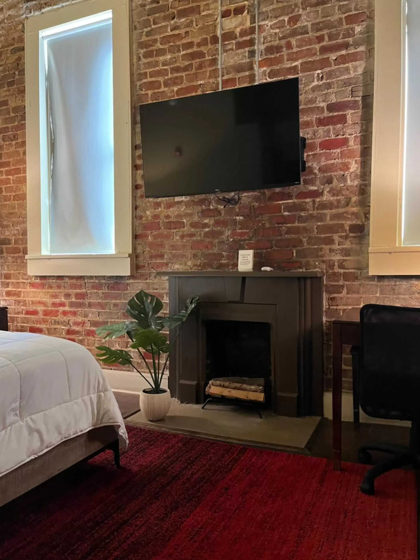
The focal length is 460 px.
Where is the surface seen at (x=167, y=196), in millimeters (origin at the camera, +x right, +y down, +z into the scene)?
(-311, -605, 3351)

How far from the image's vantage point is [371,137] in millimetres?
2938

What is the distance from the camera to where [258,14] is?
320cm

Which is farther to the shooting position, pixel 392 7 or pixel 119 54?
pixel 119 54

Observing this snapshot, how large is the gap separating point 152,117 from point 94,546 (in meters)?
2.72

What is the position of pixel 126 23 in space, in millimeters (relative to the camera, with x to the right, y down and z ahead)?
(-647, -1984, 3582)

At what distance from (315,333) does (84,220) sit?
2.13 m

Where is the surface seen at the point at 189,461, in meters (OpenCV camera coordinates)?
(-0.11, 0.94, 2.38)

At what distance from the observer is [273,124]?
2.96 meters

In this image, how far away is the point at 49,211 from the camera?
4061mm

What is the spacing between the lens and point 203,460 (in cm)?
240

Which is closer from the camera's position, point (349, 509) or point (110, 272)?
point (349, 509)

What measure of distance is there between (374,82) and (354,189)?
0.66 metres

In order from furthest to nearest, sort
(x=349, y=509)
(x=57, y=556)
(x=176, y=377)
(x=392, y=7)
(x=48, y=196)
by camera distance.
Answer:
(x=48, y=196) → (x=176, y=377) → (x=392, y=7) → (x=349, y=509) → (x=57, y=556)

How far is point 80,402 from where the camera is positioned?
2050 millimetres

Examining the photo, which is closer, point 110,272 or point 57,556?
point 57,556

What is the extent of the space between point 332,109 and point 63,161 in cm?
226

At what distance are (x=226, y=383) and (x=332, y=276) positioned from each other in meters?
1.02

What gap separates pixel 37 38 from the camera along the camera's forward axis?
3.97 meters

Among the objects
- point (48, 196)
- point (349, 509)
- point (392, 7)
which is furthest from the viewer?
point (48, 196)

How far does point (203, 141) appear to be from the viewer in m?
3.19

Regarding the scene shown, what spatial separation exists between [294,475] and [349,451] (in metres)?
0.45

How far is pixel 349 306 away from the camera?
302 centimetres
